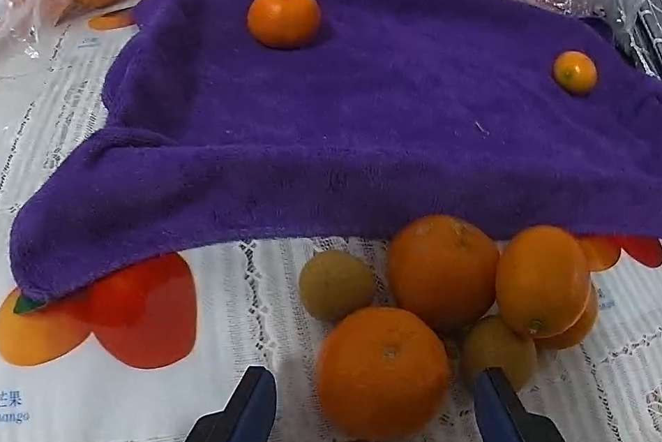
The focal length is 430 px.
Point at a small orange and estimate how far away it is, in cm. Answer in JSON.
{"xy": [284, 16], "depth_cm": 20.7}
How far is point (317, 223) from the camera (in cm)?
16.0
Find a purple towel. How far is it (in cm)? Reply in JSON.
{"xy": [424, 101], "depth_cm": 22.3}
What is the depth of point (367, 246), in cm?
16.9
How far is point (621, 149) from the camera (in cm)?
25.1
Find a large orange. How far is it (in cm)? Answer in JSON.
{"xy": [381, 385], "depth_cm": 10.8}
